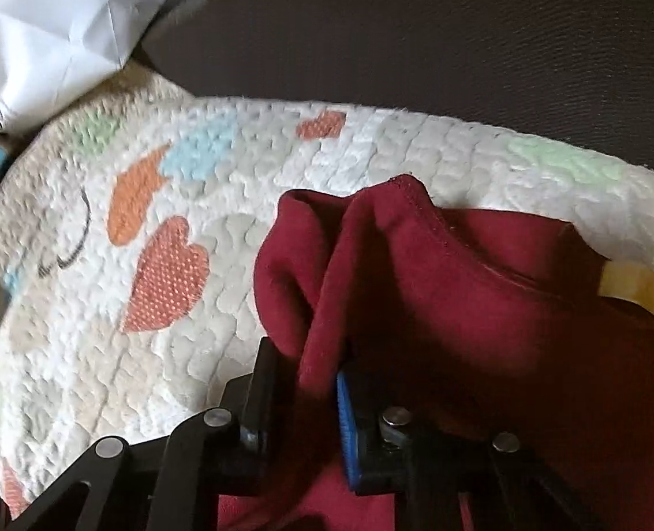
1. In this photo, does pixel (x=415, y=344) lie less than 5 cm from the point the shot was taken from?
nope
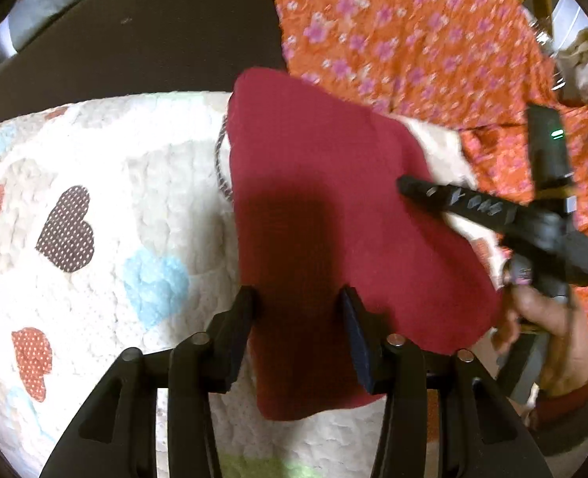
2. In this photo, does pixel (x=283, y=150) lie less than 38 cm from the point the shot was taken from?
yep
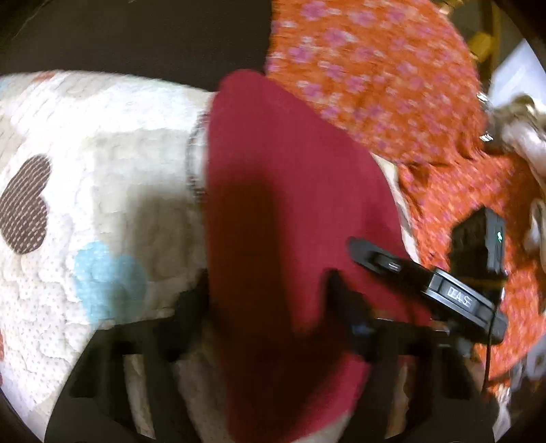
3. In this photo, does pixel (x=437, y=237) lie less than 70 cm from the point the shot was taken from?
yep
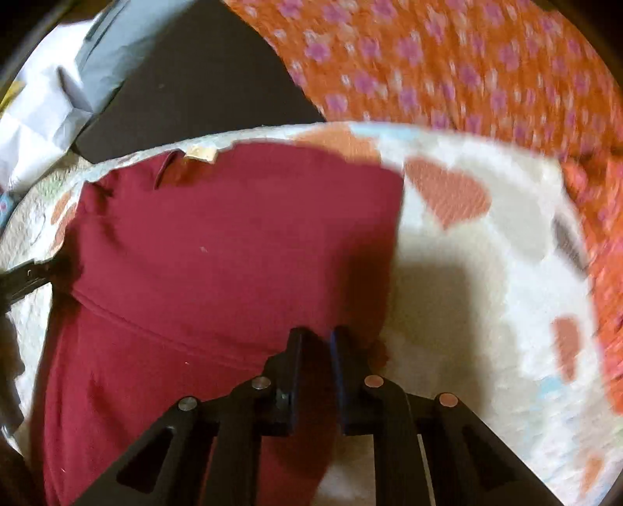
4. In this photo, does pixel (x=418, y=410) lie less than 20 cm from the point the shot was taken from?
yep
